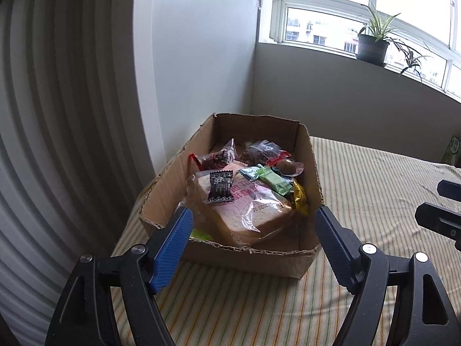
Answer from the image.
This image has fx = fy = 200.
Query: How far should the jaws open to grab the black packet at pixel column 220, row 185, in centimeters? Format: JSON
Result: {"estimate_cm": 2.3}
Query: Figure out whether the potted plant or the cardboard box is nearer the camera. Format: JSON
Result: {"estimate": "cardboard box"}
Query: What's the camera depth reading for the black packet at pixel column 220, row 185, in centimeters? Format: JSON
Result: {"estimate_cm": 20.6}
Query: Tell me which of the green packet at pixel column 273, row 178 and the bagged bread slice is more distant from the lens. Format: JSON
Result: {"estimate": "green packet"}
